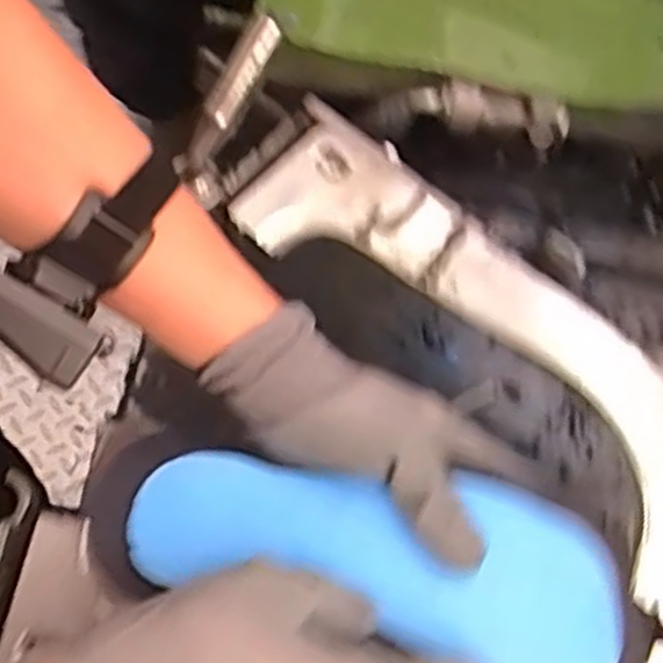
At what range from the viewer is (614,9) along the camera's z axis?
579 mm

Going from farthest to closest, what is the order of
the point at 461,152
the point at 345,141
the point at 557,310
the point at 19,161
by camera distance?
the point at 461,152 > the point at 345,141 > the point at 557,310 > the point at 19,161

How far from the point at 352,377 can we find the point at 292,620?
0.117 metres

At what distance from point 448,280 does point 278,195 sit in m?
0.116

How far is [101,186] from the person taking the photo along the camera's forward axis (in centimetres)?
37.2

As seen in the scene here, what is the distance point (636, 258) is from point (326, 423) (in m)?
0.368

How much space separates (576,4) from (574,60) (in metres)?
0.070

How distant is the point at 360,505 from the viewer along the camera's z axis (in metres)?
0.432

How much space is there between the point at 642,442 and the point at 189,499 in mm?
246

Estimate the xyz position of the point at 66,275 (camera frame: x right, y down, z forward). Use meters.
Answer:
(-0.119, -0.025, 0.384)

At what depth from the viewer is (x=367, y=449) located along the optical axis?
1.372 feet

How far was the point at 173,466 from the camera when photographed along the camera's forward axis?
1.443 feet

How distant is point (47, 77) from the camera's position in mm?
350

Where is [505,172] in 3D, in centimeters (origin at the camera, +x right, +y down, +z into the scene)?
(14.1, -13.0, 69.4)

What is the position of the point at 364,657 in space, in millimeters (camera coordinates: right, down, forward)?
(14, 138, 372)

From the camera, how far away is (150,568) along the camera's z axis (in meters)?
0.418

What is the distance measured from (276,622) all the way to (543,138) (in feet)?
1.045

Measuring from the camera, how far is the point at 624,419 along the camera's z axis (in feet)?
1.558

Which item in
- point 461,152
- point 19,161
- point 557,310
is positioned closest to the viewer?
point 19,161

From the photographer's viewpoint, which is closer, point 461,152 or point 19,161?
point 19,161

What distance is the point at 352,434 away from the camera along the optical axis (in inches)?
16.37
